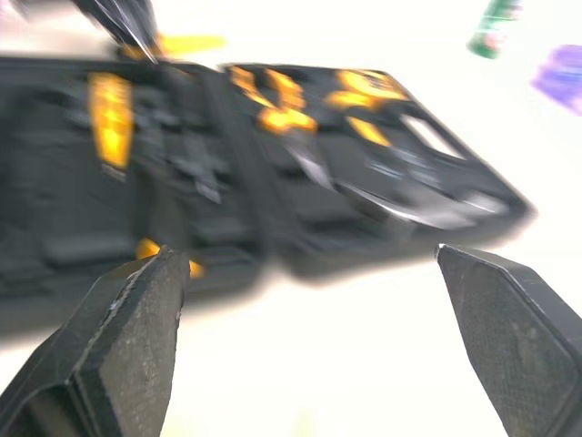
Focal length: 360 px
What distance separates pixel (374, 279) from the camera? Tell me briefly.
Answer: The camera's distance to pixel (374, 279) comes out to 20.8 centimeters.
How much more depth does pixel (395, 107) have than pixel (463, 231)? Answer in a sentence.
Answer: The distance from the camera to pixel (395, 107) exceeds that to pixel (463, 231) by 9.8 centimeters.
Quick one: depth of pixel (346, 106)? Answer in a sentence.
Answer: Relative to the camera, pixel (346, 106) sits at a depth of 30.5 centimeters.
